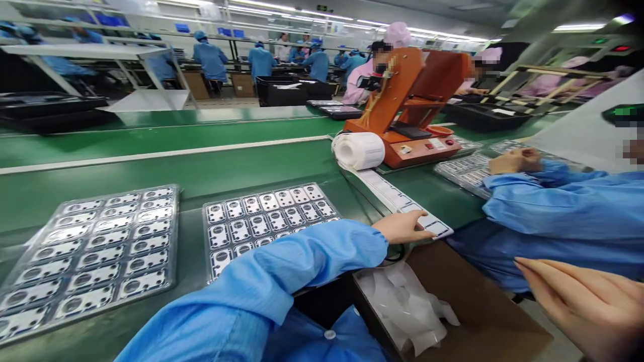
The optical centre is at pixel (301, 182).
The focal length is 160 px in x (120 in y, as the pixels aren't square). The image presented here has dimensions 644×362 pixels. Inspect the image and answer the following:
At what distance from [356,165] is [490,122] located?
1862mm

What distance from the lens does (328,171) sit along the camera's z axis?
60.0 cm

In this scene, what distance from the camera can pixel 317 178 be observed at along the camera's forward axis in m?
0.55

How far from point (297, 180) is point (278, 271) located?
0.36 m

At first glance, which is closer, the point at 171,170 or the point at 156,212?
the point at 156,212

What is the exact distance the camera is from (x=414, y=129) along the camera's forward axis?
0.63 metres

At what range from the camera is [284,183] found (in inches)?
19.91

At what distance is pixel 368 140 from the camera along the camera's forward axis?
1.673 ft

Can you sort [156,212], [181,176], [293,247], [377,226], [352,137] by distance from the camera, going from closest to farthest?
[293,247]
[377,226]
[156,212]
[352,137]
[181,176]

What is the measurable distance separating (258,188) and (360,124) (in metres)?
0.54

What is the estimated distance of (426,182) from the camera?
59.8 cm

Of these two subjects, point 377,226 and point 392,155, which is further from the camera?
point 392,155

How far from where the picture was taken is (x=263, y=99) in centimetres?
198.7

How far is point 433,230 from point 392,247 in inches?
5.80

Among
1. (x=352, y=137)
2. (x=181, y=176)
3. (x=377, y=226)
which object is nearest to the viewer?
(x=377, y=226)

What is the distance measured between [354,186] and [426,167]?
345mm

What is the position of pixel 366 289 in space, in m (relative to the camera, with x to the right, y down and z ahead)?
(0.268, 0.586, 0.660)

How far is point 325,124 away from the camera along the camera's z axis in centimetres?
107.2

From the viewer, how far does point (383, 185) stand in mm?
524

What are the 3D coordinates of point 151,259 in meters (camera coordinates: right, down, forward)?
(-0.287, 0.196, 0.306)

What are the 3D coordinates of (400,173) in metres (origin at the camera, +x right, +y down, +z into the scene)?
(0.373, -0.044, 0.605)

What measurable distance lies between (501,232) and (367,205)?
0.57 m

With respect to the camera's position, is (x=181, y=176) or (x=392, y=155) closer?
(x=392, y=155)
